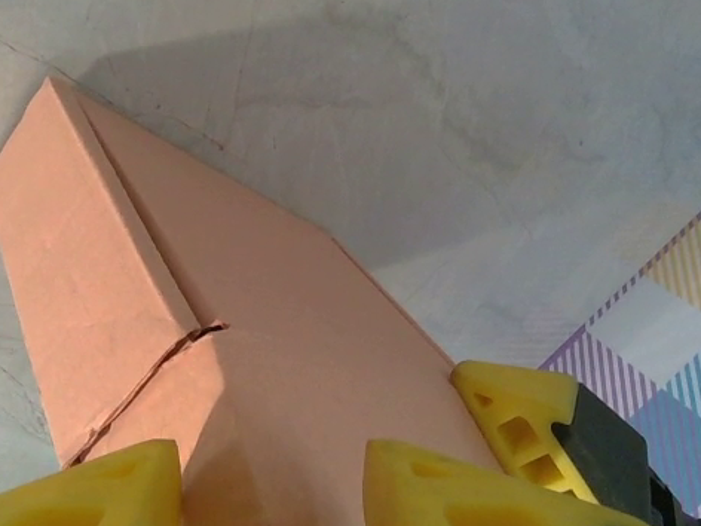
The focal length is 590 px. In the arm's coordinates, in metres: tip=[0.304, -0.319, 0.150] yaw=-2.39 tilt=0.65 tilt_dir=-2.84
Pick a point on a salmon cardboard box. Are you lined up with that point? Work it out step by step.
Salmon cardboard box: at (144, 294)
Going straight down, the gripper lands at: (272, 470)
Offset right in the image ≈ -0.002 m
Offset up in the image ≈ 0.006 m
Image right, in the arm's axes = (cos(yaw), sin(yaw)) = (cos(-2.39), sin(-2.39)) = (-0.731, -0.683)
Image up, in the arm's axes = (-sin(yaw), cos(yaw)) = (0.683, -0.731)
Move = offset right × image right + offset up × image up = -0.002 × (-0.731, -0.683) + 0.006 × (0.683, -0.731) = (0.006, -0.003) m
Target = tip + move = (0.304, -0.319) + (0.006, -0.003) = (0.310, -0.322) m
Length of the move = √(0.006² + (-0.003)²) = 0.007 m
Lined up (within 0.02 m)? 0.007 < 0.02, so yes
